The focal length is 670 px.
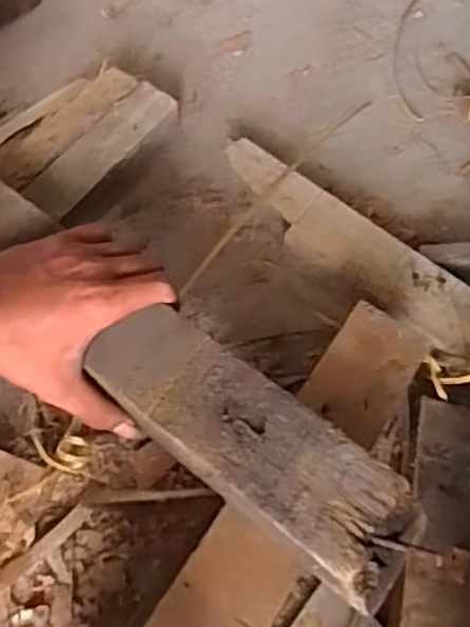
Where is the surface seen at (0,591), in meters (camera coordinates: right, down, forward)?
(-0.153, 0.173, 0.496)

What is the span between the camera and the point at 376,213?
0.617 metres

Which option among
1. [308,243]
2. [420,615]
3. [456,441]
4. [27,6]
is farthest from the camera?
[27,6]

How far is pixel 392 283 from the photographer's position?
0.553 metres

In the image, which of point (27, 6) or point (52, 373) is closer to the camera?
point (52, 373)

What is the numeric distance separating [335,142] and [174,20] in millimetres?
240

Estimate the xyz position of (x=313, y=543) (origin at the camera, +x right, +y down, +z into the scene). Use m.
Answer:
(0.044, 0.118, 0.402)

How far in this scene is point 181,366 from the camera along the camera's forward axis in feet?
1.436

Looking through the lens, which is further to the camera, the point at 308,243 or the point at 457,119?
the point at 457,119

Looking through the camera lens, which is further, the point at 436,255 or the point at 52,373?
the point at 436,255

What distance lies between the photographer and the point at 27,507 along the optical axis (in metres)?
0.504

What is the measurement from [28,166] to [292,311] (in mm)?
252

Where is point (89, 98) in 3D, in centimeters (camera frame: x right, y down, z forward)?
(-13.0, -19.2, 57.1)

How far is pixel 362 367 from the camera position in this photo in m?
0.483

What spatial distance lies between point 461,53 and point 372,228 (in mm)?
298

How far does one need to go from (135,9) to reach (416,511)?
1.865ft

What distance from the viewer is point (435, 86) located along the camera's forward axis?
69.0 cm

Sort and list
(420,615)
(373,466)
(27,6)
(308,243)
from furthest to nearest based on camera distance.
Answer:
1. (27,6)
2. (308,243)
3. (420,615)
4. (373,466)

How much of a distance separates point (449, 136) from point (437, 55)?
0.374 ft

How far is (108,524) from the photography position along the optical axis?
1.692 feet

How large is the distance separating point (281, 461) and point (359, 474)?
45 millimetres

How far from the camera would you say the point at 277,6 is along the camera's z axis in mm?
717

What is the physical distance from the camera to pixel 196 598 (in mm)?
431
